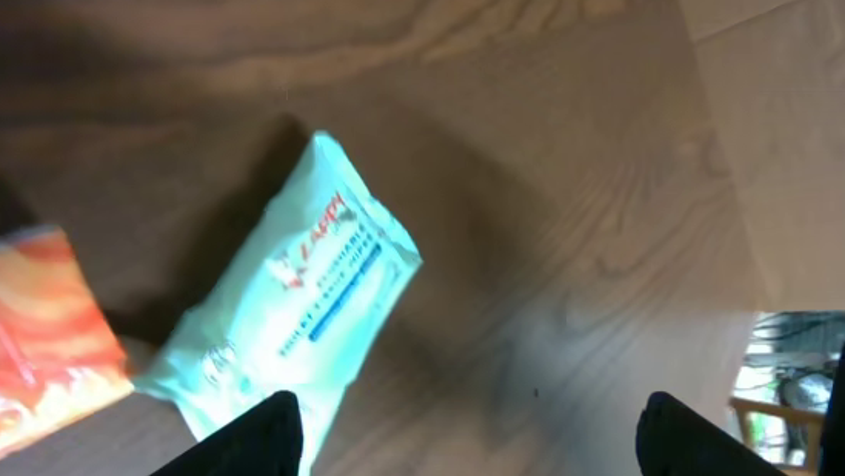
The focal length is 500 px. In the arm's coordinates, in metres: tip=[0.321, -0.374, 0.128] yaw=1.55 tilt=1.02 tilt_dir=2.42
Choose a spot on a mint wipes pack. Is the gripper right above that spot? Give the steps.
Mint wipes pack: at (280, 331)
Where the gripper would land: (238, 396)
Offset right in the image ≈ 0.013 m
Offset up in the image ≈ 0.021 m
Image right, in the arm's axes = (cos(yaw), sin(yaw)) = (cos(1.55), sin(1.55)) = (0.021, 1.000)
Image up, in the arm's axes = (-sin(yaw), cos(yaw)) = (-1.000, 0.021)
Move = offset right * image right + offset up * image up = 0.013 * (0.021, 1.000) + 0.021 * (-1.000, 0.021) = (-0.021, 0.013) m
Goal = tip + move = (0.321, -0.374) + (-0.021, 0.013) = (0.300, -0.361) m
Length of the move = sqrt((-0.021)^2 + 0.013^2) = 0.025 m
Lined up (within 0.02 m)? 0.025 >= 0.02, so no
